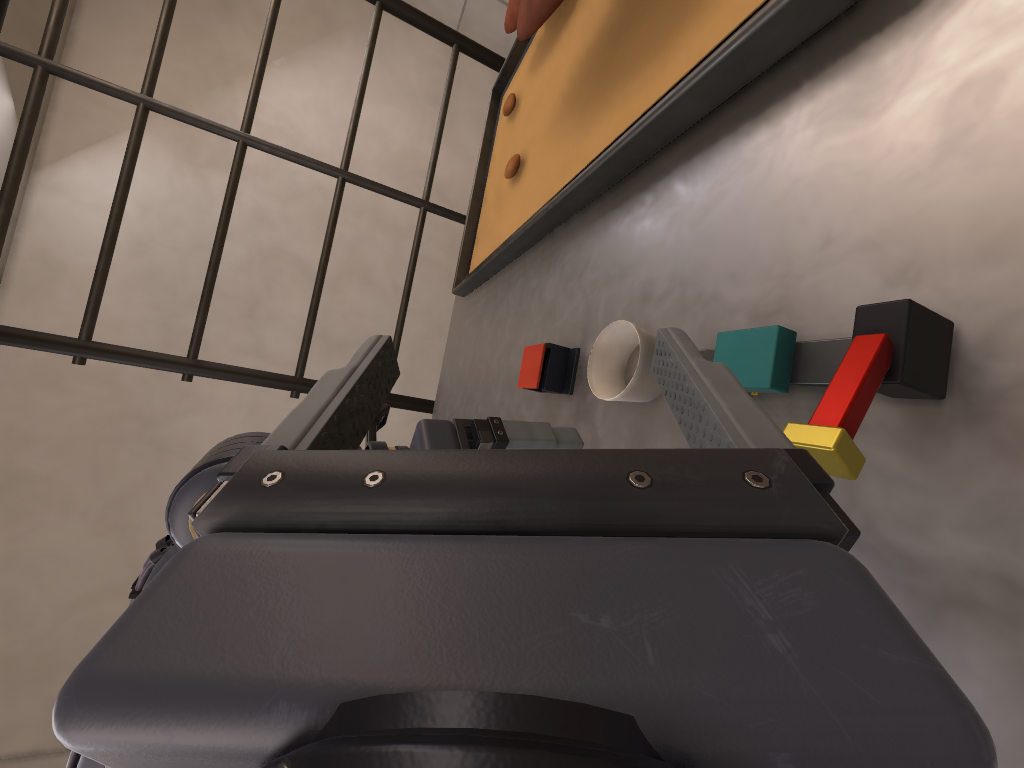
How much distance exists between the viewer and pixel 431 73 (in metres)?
2.924

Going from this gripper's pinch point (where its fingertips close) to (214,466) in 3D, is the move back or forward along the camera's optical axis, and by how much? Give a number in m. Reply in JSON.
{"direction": "forward", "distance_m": 0.049}

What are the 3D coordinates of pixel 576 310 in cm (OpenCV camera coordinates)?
(11.4, -13.0, 67.0)

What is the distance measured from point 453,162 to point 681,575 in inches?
137.01

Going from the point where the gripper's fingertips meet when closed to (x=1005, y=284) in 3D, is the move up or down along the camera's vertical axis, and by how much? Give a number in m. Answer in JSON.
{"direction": "up", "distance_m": 0.044}

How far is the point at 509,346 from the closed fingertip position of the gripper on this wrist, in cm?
78.3

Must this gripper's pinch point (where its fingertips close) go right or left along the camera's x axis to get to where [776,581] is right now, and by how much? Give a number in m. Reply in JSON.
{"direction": "right", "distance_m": 0.032}

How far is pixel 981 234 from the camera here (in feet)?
0.761

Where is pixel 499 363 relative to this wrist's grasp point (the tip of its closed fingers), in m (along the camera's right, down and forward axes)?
(-0.037, -0.040, 0.823)

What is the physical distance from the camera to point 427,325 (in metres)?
2.940

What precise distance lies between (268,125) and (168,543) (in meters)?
3.245

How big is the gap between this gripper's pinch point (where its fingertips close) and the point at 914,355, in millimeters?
233

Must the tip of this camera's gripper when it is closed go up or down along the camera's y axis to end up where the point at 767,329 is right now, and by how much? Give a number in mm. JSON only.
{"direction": "up", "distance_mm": 31}

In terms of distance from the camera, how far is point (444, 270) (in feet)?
9.792

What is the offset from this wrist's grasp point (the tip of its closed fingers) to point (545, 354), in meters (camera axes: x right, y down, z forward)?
(0.058, -0.041, 0.540)

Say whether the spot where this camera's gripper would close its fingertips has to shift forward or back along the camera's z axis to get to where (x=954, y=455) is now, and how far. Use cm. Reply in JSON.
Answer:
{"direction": "forward", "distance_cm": 6.1}

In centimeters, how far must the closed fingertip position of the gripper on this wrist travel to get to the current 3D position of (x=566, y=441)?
15.9

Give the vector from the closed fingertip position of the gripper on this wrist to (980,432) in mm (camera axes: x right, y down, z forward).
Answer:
(265, 42, 54)

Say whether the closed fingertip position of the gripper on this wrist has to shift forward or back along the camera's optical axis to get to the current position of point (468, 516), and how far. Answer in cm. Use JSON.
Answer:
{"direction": "back", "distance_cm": 9.8}

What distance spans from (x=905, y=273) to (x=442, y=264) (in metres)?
2.967
